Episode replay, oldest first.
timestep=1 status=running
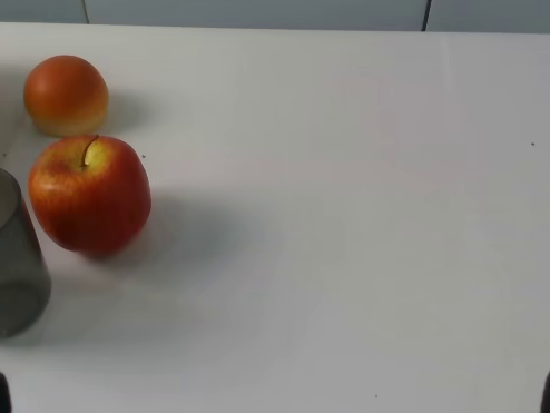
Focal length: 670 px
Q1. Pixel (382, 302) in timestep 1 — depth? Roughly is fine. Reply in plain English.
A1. The camera sees pixel (382, 302) in timestep 1 at a depth of 44 cm.

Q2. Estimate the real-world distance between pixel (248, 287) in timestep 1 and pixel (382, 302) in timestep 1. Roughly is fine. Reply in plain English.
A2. Measured point to point, pixel (248, 287) in timestep 1 and pixel (382, 302) in timestep 1 are 9 cm apart.

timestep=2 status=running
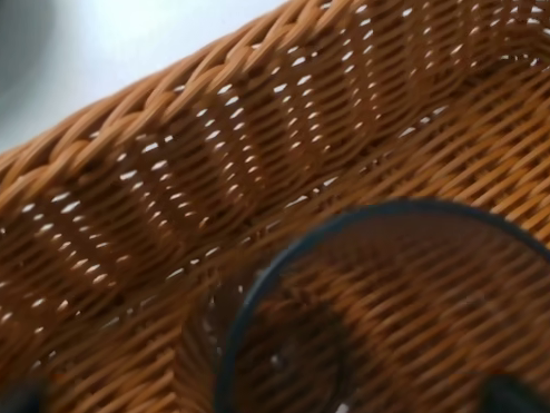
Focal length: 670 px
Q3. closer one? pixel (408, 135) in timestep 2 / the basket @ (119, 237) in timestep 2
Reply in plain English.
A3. Checking pixel (408, 135) in timestep 2 against the basket @ (119, 237) in timestep 2, the one with less depth is the basket @ (119, 237) in timestep 2.

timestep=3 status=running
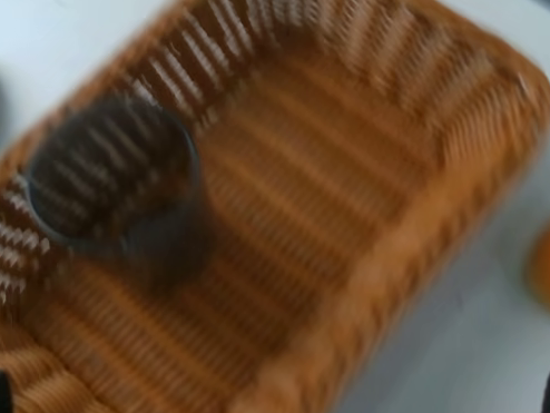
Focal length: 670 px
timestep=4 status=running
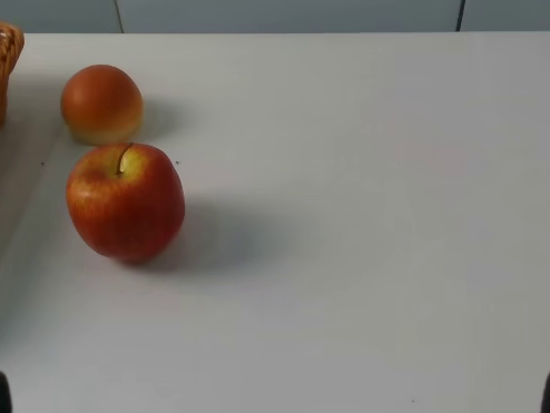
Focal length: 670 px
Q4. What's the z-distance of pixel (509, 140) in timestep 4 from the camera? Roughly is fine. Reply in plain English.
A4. The distance between the lens and pixel (509, 140) in timestep 4 is 54 cm.

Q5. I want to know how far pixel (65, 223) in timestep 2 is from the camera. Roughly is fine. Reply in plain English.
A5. Seen from the camera, pixel (65, 223) in timestep 2 lies at a depth of 17 cm.

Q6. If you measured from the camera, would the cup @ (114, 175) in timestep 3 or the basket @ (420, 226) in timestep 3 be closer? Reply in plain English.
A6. Looking at the cup @ (114, 175) in timestep 3 and the basket @ (420, 226) in timestep 3, the camera sits closer to the basket.

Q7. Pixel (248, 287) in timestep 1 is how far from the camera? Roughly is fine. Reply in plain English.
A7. By my estimate, pixel (248, 287) in timestep 1 is 45 cm from the camera.

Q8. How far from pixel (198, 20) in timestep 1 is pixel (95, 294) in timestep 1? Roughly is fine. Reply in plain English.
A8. The estimated distance from pixel (198, 20) in timestep 1 to pixel (95, 294) in timestep 1 is 47 cm.

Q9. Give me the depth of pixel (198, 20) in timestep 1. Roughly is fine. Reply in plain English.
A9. From where the picture was taken, pixel (198, 20) in timestep 1 is about 81 cm away.

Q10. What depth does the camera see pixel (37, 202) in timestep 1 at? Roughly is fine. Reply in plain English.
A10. Measured from the camera, pixel (37, 202) in timestep 1 is 42 cm away.

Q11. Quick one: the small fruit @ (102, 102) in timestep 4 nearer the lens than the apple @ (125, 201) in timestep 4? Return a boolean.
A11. False

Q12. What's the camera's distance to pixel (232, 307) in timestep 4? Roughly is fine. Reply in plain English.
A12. Looking through the camera, pixel (232, 307) in timestep 4 is about 44 cm away.

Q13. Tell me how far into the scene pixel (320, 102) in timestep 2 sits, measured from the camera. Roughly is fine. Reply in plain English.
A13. The z-distance from the camera to pixel (320, 102) in timestep 2 is 20 cm.

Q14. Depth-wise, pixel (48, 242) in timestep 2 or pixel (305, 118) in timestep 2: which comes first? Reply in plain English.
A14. Between pixel (48, 242) in timestep 2 and pixel (305, 118) in timestep 2, the one more in the foreground is pixel (48, 242) in timestep 2.

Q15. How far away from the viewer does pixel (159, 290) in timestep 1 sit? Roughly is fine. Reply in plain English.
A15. Seen from the camera, pixel (159, 290) in timestep 1 lies at a depth of 44 cm.

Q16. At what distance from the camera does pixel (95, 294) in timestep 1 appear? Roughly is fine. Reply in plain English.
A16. Pixel (95, 294) in timestep 1 appears at a camera distance of 44 cm.

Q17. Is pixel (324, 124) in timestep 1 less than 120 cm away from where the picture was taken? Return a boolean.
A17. True

